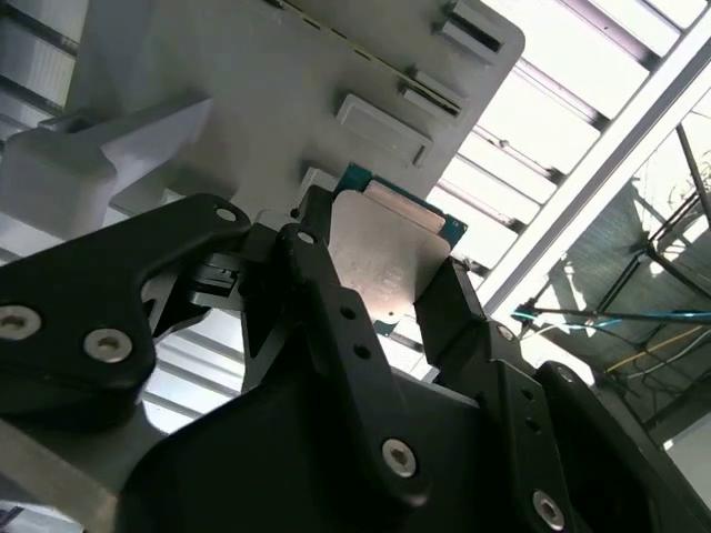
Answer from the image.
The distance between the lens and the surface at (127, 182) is 17 centimetres.
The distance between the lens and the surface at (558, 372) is 11 centimetres.
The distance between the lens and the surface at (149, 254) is 8 centimetres.
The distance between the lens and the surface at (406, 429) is 7 centimetres.
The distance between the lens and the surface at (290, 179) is 28 centimetres.
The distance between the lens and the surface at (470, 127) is 26 centimetres.
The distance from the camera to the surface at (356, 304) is 9 centimetres.
